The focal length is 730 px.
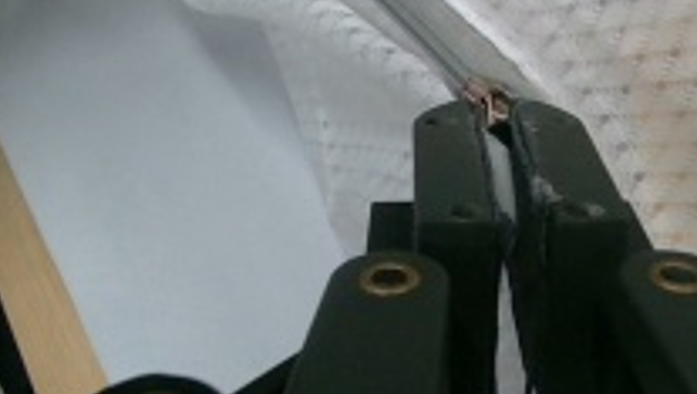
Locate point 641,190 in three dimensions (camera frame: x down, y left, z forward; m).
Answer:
(-0.001, -0.057, 0.136)

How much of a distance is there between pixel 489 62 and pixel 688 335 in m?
0.08

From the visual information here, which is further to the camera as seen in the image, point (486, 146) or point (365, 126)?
point (365, 126)

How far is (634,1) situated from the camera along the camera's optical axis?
5.45 inches

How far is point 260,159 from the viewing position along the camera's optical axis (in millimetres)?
245

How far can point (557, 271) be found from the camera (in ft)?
0.25

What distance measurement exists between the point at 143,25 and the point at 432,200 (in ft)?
0.79

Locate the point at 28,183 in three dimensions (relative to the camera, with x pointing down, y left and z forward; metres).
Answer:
(-0.006, 0.120, 0.297)

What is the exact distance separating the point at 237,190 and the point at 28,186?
9.8 centimetres

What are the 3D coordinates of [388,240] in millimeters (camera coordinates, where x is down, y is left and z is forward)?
(5, -5, 92)

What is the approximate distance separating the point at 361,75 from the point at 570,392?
0.365ft

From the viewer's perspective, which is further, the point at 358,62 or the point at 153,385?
the point at 358,62

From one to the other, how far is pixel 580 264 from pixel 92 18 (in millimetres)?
280

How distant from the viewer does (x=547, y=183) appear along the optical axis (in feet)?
0.27

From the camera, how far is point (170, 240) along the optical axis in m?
0.25

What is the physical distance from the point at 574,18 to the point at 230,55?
6.01 inches

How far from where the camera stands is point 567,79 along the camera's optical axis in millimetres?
144

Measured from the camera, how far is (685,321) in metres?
0.06

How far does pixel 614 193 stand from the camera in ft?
0.26

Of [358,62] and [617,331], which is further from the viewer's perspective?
[358,62]

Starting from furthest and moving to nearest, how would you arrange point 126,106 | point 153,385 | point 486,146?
point 126,106 > point 486,146 > point 153,385

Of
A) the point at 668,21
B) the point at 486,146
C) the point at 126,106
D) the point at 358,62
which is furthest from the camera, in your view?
the point at 126,106

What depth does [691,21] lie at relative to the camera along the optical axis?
131mm
